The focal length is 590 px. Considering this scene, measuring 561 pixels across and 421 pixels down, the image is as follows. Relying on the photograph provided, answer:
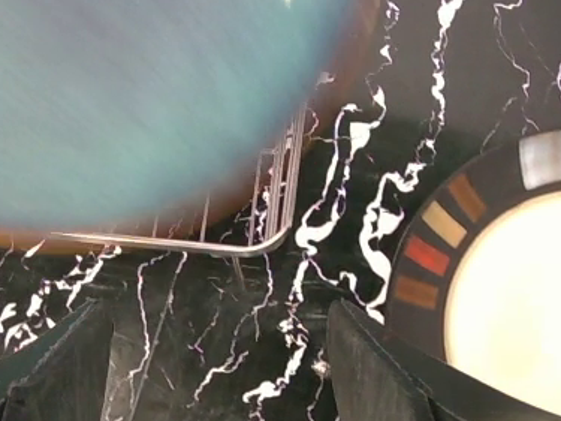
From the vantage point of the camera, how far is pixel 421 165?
1.283ft

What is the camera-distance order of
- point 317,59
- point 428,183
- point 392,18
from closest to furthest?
point 317,59, point 428,183, point 392,18

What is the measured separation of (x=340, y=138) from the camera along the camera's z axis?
0.397 metres

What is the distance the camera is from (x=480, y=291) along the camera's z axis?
31.4cm

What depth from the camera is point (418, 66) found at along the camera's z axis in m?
0.410

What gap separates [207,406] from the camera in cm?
35.2

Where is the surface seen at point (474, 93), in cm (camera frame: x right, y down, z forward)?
(12.7, -7.7, 40.4)

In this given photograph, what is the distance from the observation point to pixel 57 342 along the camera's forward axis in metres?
0.107

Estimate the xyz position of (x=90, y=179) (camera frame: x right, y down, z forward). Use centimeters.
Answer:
(-5.6, -0.9, 17.0)

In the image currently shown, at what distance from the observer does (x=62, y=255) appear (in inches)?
14.91

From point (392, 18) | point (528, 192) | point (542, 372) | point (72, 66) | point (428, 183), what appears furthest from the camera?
point (392, 18)

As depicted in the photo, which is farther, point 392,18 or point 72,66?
point 392,18

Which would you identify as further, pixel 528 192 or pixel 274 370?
pixel 274 370

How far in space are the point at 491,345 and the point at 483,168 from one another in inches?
3.60

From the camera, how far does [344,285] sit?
1.218ft

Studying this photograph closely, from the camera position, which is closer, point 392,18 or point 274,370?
point 274,370

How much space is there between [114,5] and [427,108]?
277mm

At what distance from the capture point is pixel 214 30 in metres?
0.179

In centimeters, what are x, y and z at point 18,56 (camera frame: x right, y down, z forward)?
(-7.1, -4.2, 15.4)

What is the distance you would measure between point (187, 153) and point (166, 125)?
0.012m

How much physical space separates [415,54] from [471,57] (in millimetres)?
37

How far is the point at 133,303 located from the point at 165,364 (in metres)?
0.044

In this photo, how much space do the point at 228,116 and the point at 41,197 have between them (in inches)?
2.48
